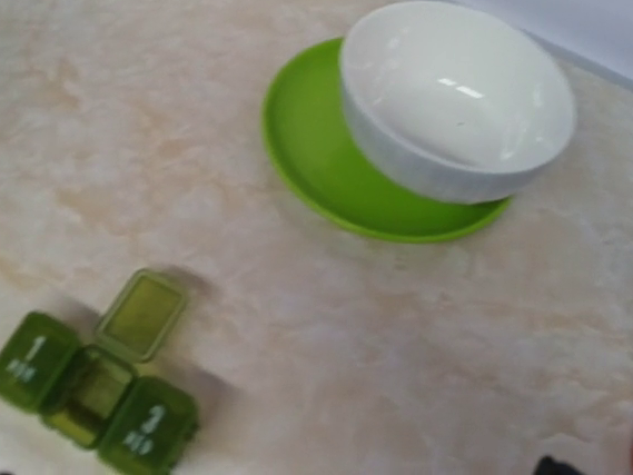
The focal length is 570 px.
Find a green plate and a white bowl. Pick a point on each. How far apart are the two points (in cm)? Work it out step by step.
Green plate: at (315, 155), depth ≈ 31.4 cm
White bowl: at (461, 108), depth ≈ 31.0 cm
Gap across the image ≈ 8.8 cm
Depth gap = 31.4 - 31.0 = 0.4 cm
Total distance = sqrt(gap across the image^2 + depth gap^2) = sqrt(8.8^2 + 0.4^2) = 8.8 cm
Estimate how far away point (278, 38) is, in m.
0.374
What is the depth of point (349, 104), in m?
0.260
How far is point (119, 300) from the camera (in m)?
0.250
